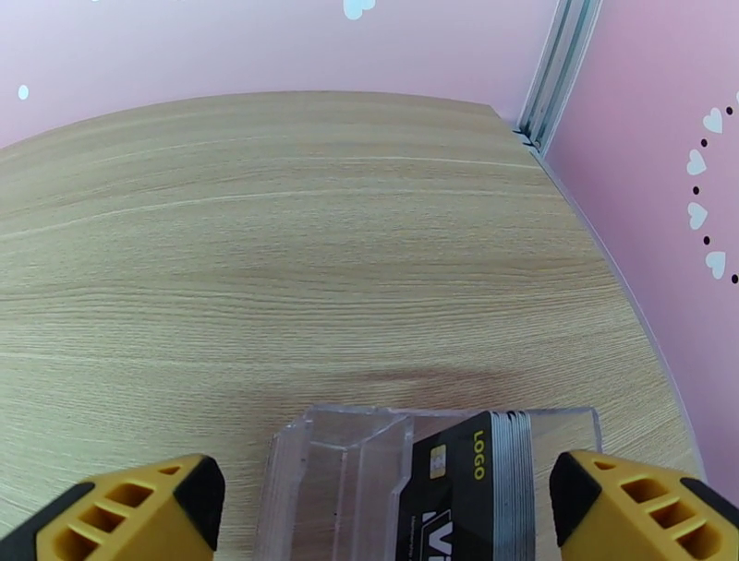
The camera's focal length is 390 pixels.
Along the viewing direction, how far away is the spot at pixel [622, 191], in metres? 0.33 metres
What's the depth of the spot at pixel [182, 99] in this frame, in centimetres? 36 centimetres
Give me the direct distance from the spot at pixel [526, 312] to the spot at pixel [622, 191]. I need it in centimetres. 22 centimetres
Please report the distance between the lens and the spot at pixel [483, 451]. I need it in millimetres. 105 millimetres
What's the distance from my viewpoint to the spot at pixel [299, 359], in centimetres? 19 centimetres
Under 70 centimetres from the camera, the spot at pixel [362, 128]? Yes
